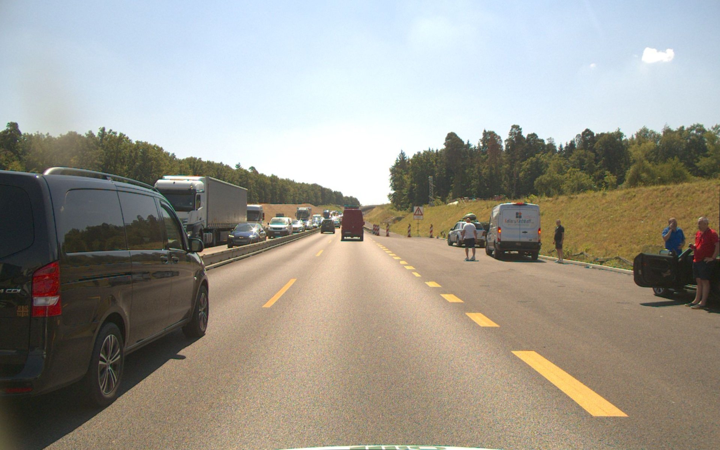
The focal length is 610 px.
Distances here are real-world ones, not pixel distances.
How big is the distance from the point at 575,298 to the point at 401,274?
6.54 m

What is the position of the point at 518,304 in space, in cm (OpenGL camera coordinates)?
(304, -157, -1208)

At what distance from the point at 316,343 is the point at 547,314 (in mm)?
4751

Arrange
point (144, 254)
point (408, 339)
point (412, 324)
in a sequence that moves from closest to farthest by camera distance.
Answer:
point (144, 254), point (408, 339), point (412, 324)

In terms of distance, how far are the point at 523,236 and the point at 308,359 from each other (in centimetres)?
2227

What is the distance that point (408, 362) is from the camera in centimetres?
686

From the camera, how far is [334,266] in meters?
22.0

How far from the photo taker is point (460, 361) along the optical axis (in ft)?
23.1

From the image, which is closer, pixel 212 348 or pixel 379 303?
pixel 212 348

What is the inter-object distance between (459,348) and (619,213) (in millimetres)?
26232

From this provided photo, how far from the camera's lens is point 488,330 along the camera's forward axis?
356 inches

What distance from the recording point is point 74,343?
14.5 feet

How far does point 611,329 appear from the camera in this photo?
9.30 metres

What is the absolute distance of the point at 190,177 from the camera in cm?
3566

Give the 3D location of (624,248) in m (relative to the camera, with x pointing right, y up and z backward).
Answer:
(11.03, -1.11, -25.84)

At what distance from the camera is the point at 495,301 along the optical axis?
12.6 metres

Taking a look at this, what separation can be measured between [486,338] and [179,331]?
13.3 ft

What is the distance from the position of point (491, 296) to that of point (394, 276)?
515cm

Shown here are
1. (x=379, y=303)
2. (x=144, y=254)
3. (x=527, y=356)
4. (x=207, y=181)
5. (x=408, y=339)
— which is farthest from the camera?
(x=207, y=181)

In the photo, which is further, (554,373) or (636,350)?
(636,350)

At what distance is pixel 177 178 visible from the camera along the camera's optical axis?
34.7 m

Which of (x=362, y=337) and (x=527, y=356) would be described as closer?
(x=527, y=356)

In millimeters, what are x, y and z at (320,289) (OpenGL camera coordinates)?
(-1081, -1544, -14444)
